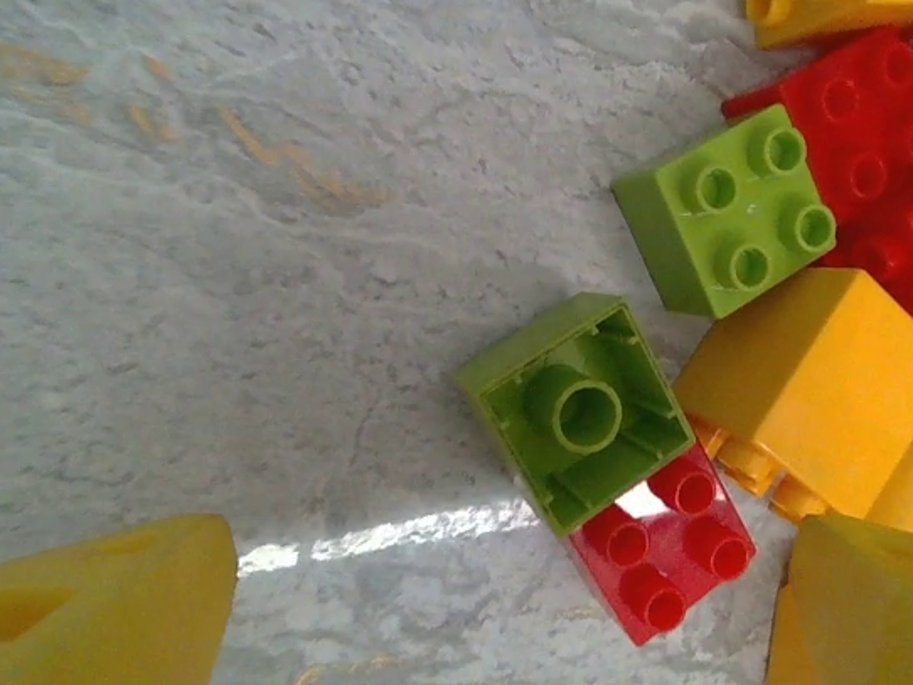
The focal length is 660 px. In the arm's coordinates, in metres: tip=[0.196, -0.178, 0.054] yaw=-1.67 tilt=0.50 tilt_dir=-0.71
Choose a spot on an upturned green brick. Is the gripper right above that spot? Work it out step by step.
Upturned green brick: at (581, 408)
Spot straight below the gripper: (449, 469)
Offset right in the image ~ 0.022 m
Offset up in the image ~ 0.014 m
Image right, in the arm's axes = (cos(yaw), sin(yaw)) = (cos(-1.67), sin(-1.67)) = (-0.099, -0.995)
Image up, in the arm's axes = (-sin(yaw), cos(yaw)) = (0.995, -0.099)
Move = offset right * image right + offset up * image up = 0.022 * (-0.099, -0.995) + 0.014 * (0.995, -0.099) = (0.012, -0.023) m
Target = tip + move = (0.196, -0.178) + (0.012, -0.023) = (0.208, -0.201) m
Distance to move = sqrt(0.012**2 + (-0.023)**2) = 0.026 m
Lined up (within 0.02 m)? 0.026 >= 0.02, so no
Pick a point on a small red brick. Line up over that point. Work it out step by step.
Small red brick: at (662, 547)
Spot straight below the gripper: (449, 469)
Offset right in the image ~ 0.039 m
Offset up in the image ~ -0.014 m
Image right, in the arm's axes = (cos(yaw), sin(yaw)) = (cos(-1.67), sin(-1.67)) = (-0.099, -0.995)
Image up, in the arm's axes = (-sin(yaw), cos(yaw)) = (0.995, -0.099)
Move = offset right * image right + offset up * image up = 0.039 * (-0.099, -0.995) + (-0.014) * (0.995, -0.099) = (-0.018, -0.037) m
Target = tip + move = (0.196, -0.178) + (-0.018, -0.037) = (0.178, -0.215) m
Distance to move = sqrt((-0.018)**2 + (-0.037)**2) = 0.041 m
Lined up to begin with (within 0.02 m)? 0.041 >= 0.02, so no
